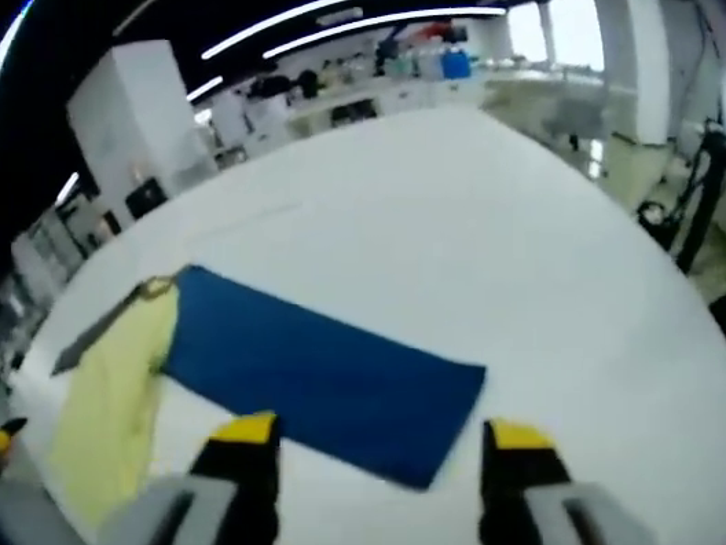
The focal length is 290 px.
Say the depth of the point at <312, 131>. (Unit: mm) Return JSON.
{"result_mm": 2996}
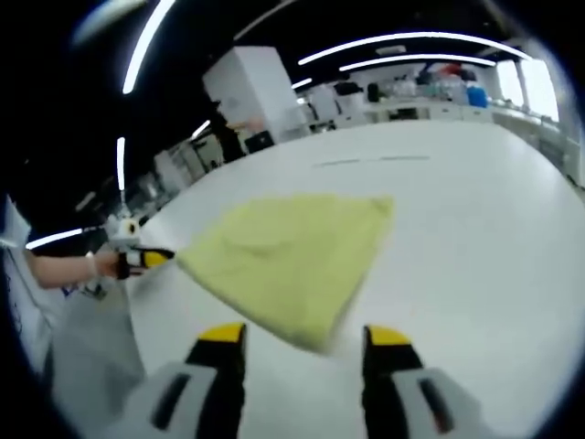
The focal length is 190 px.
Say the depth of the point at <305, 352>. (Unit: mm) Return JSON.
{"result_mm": 130}
